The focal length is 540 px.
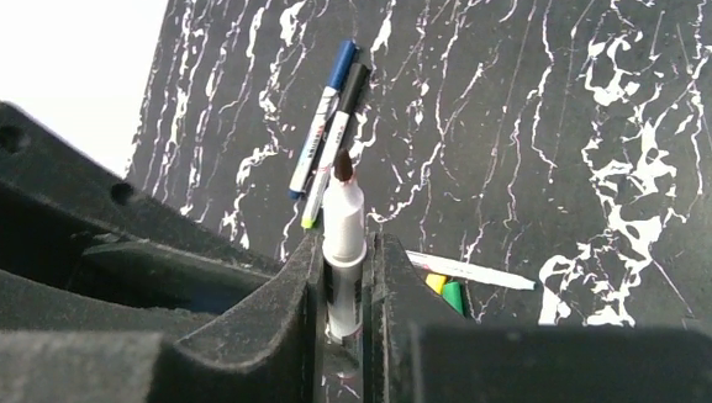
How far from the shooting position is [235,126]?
0.55m

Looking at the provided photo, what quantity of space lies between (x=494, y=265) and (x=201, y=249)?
0.721 feet

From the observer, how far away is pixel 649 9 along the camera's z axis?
0.29 m

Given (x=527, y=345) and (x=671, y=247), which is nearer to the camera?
(x=527, y=345)

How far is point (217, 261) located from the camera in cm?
16.6

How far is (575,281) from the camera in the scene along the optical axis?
0.30m

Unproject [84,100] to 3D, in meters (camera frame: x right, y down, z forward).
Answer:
(-0.336, -0.126, 0.671)

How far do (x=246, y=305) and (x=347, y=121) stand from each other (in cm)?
35.5

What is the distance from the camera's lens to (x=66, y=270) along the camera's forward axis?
0.17 metres

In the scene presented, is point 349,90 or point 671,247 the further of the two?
point 349,90

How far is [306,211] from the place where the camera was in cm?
45.3

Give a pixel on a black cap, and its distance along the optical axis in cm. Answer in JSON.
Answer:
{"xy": [356, 80], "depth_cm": 43.0}

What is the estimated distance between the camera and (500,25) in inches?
14.00

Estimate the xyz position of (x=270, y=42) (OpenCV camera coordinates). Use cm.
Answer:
(-8.3, -15.6, 52.4)

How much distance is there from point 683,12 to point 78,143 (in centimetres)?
66.2

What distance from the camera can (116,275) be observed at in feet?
0.57

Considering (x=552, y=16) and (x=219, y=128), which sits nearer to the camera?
(x=552, y=16)
